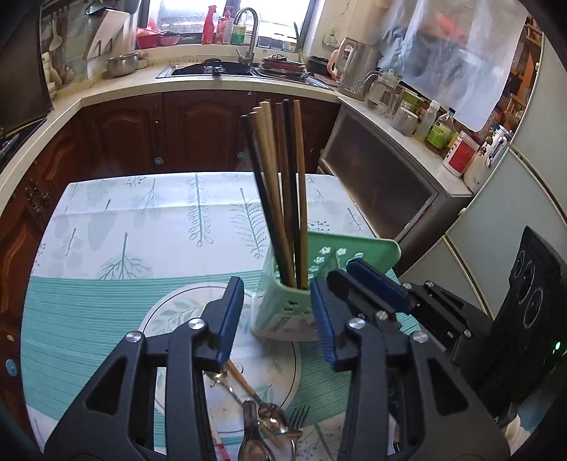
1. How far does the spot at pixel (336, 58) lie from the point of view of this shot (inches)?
30.2 inches
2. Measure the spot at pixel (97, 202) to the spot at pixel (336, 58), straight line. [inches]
41.5 inches
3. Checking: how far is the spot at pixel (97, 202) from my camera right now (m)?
0.301 meters
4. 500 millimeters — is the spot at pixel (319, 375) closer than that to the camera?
yes
